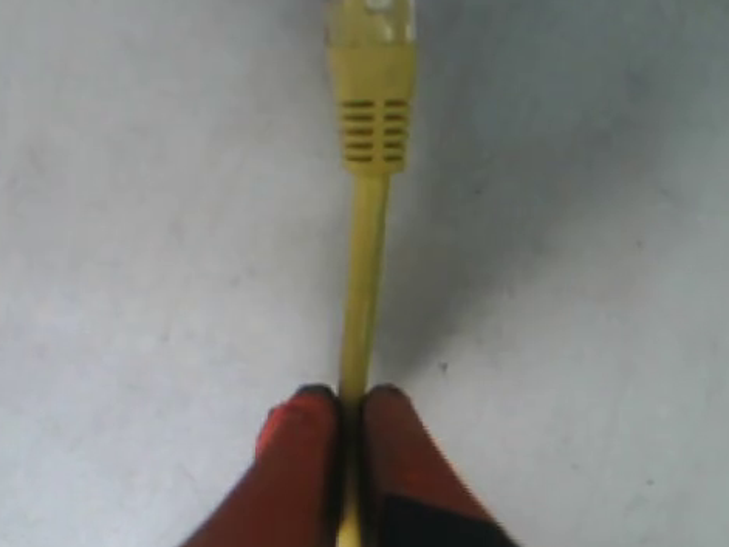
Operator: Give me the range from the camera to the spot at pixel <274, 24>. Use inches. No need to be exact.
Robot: Approx. 5 inches.
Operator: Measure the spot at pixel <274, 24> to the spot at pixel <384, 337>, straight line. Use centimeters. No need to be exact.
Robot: Approx. 6 centimeters.
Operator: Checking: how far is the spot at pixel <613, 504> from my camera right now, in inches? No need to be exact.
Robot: Approx. 6 inches.
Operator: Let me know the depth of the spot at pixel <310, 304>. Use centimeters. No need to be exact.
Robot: Approx. 13 centimeters.
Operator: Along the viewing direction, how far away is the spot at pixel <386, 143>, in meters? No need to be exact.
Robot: Approx. 0.11 meters.
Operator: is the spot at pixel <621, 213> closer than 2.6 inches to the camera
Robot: No.
